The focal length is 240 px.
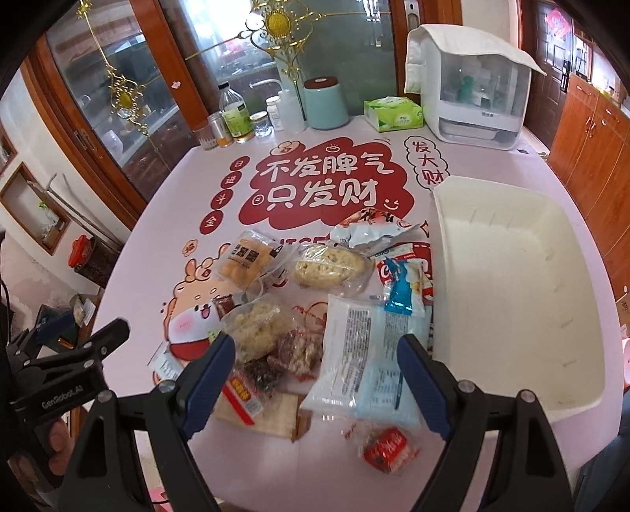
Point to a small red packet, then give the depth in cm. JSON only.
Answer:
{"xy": [388, 449], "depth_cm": 18.4}

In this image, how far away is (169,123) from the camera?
4.281ft

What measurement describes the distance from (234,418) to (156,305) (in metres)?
0.26

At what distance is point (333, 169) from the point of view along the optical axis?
1.507ft

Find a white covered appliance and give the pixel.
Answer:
(473, 83)

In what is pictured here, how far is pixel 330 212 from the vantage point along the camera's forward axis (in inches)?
15.66

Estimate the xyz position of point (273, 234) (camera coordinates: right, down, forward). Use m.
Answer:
(-0.071, -0.061, 0.396)

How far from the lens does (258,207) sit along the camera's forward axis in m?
0.44

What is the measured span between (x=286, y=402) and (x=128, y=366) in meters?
0.32

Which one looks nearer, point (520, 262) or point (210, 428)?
point (210, 428)

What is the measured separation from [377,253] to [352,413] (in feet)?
0.66

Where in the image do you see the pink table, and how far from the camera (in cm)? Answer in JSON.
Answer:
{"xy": [165, 221], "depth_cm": 49.7}

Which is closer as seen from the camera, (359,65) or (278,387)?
(278,387)

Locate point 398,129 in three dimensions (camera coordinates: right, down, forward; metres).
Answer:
(0.208, -0.355, 0.504)

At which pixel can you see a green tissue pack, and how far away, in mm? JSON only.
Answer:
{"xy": [394, 114], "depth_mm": 468}

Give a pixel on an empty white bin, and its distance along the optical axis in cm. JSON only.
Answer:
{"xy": [516, 299], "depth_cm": 25.2}

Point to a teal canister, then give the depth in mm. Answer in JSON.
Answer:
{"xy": [327, 102], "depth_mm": 490}

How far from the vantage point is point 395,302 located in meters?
0.27

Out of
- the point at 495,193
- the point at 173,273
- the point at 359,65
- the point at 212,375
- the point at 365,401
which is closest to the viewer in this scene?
the point at 212,375

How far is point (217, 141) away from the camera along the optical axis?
0.63 meters

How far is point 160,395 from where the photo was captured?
0.07 metres

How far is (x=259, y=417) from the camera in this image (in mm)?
238

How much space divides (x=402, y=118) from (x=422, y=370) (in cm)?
58.9
